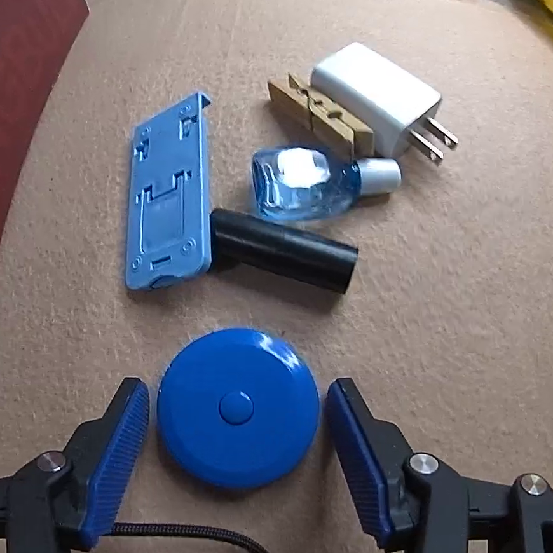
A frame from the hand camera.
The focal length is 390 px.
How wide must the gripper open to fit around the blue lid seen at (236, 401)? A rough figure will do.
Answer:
2 inches
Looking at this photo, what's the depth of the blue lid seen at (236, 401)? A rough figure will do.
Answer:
4 inches
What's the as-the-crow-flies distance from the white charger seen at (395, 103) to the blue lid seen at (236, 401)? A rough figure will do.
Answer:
5 inches
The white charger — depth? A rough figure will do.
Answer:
5 inches
